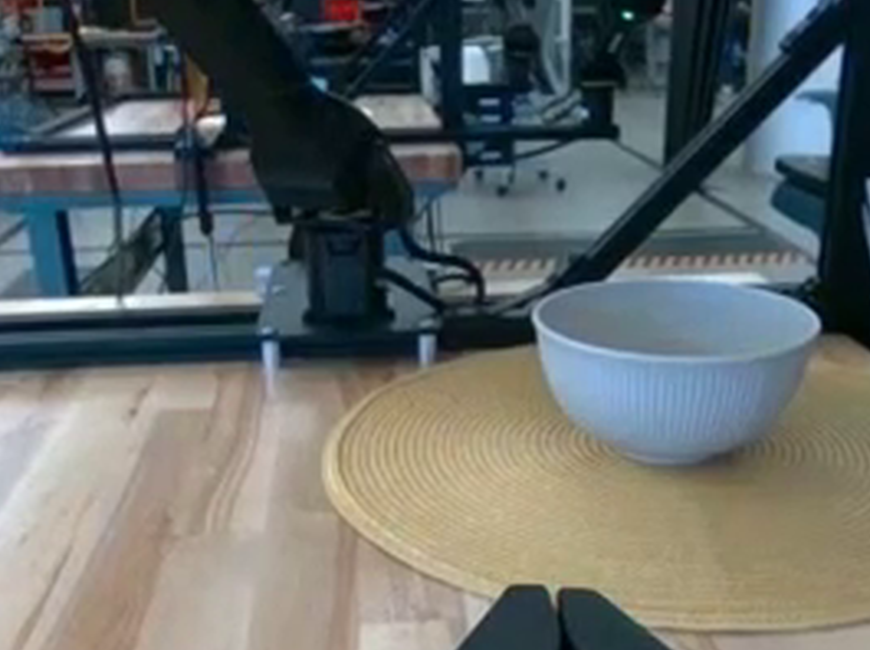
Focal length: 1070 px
The white bowl at pixel (648, 382): which way does the round woven placemat at pixel (861, 517) have to move to get there, right or left?
Options: right | left
Answer:
left
Compared to the white bowl at pixel (648, 382), is the round woven placemat at pixel (861, 517) down or up on screen?
Options: up | down
Answer:
down
Is the white bowl at pixel (648, 382) wider than 8 cm across?
Options: Yes | No
Answer:
Yes
